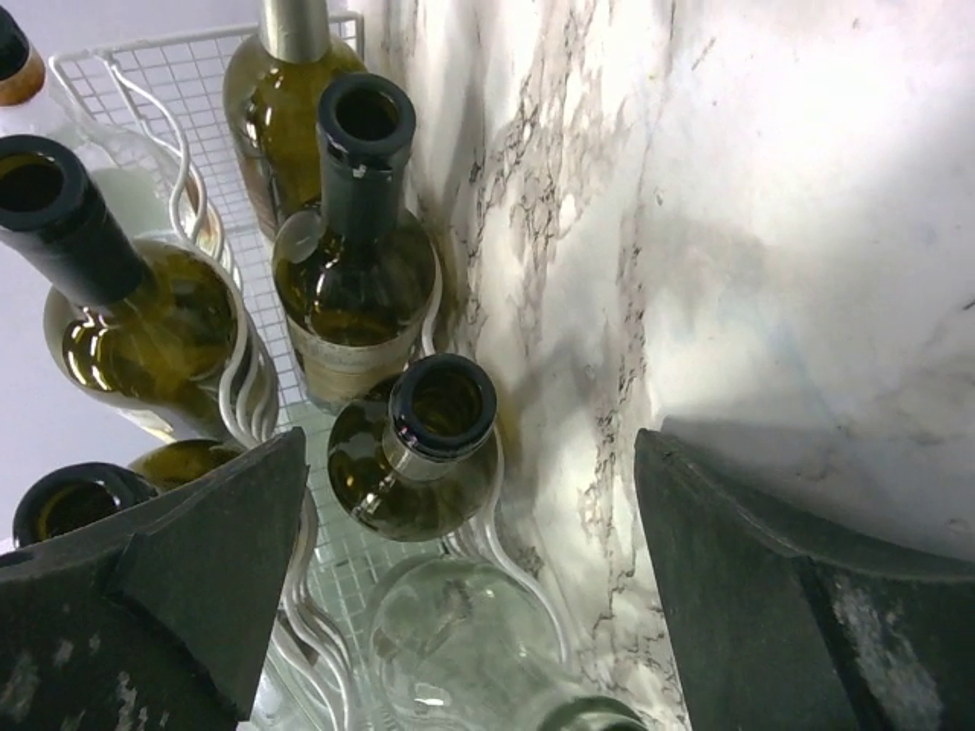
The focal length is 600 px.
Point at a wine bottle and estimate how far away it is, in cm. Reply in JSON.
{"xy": [412, 448], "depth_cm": 16.0}
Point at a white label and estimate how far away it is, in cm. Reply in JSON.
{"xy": [340, 372], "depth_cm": 30.9}
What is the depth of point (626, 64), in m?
0.119
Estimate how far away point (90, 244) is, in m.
0.175
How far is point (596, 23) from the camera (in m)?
0.125
